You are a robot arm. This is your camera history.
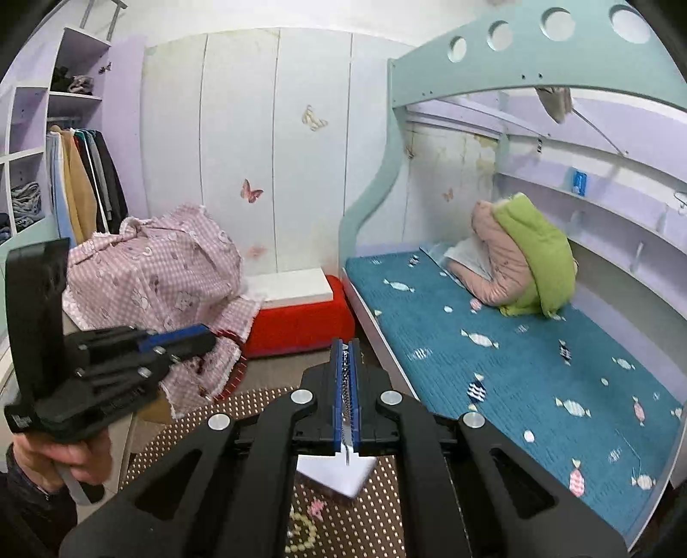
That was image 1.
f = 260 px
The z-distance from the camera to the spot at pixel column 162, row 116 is 95.6 cm.
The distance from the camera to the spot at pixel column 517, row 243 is 104.2 cm.
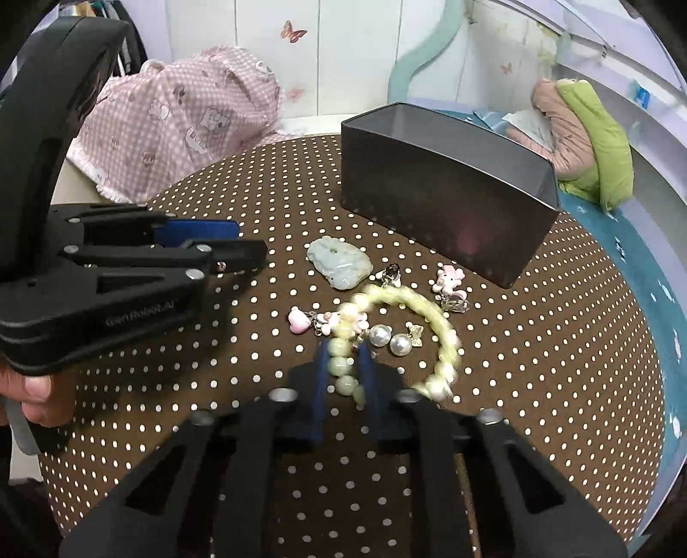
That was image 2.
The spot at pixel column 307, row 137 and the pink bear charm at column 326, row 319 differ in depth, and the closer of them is the pink bear charm at column 326, row 319.
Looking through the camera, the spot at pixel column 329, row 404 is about 11.5 cm away.
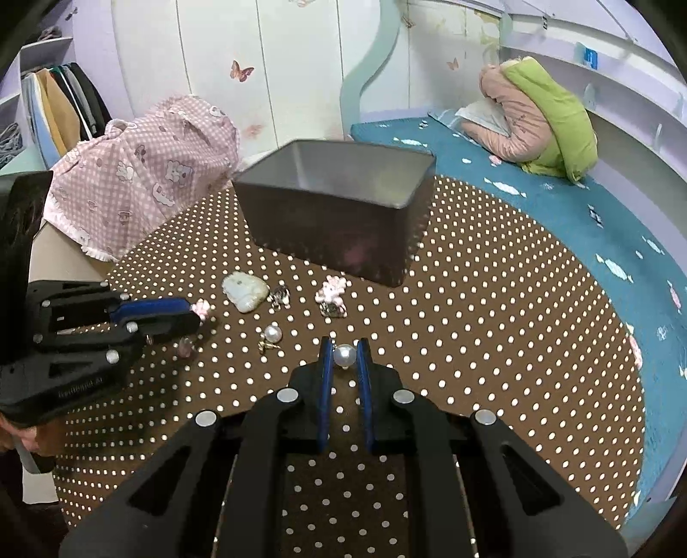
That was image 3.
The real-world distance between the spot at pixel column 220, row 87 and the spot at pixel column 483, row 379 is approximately 150.9 cm.
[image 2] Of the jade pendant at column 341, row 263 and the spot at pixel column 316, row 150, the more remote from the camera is the spot at pixel column 316, row 150.
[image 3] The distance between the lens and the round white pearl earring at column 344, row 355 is 13.1 cm.
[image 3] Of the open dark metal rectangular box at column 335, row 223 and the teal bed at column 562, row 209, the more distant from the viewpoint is the teal bed.
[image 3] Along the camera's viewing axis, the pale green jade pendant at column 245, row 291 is 19.2 cm out.
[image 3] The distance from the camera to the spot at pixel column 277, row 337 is 16.8 cm.
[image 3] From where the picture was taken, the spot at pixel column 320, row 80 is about 110.2 cm away.
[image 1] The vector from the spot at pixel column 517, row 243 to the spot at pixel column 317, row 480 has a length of 123.3 cm.
